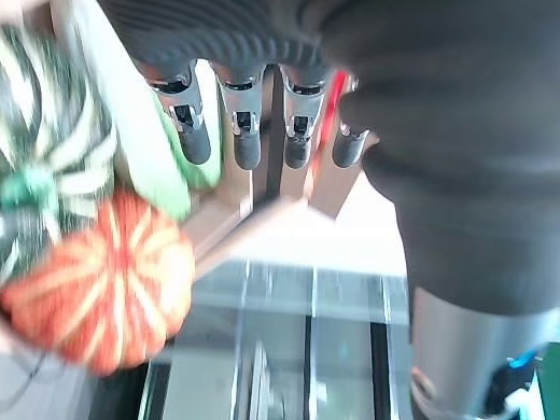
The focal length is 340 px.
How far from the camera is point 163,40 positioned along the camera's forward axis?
75 millimetres

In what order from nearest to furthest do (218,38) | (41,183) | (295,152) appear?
(218,38) → (295,152) → (41,183)

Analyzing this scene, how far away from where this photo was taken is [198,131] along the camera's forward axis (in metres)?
0.140

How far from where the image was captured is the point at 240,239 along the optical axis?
580 millimetres

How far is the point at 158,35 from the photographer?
7.3 cm

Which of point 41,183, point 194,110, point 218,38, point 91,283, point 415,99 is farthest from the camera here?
point 91,283

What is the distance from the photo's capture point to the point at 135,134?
1.120 feet

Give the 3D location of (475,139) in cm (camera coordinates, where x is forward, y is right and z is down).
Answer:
(4.4, 2.5, -0.9)

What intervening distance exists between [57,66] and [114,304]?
0.223 m

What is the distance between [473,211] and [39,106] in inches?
10.72

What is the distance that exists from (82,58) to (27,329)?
256 mm

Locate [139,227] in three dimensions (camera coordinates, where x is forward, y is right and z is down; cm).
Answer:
(38.5, -16.3, 2.1)

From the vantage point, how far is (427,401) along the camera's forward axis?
7.5cm

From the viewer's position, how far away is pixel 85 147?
282 mm

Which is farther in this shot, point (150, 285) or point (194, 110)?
point (150, 285)

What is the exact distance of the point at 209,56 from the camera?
0.262 ft

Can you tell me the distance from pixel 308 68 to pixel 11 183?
23.5 cm

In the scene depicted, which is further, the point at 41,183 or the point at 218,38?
the point at 41,183

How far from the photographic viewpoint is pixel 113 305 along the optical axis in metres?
0.342

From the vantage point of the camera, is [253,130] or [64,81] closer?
[253,130]

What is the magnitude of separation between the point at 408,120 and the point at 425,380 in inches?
2.28

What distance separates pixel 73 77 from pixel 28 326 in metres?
0.237

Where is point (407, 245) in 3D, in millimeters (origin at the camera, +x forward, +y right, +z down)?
(62, 23, 7)
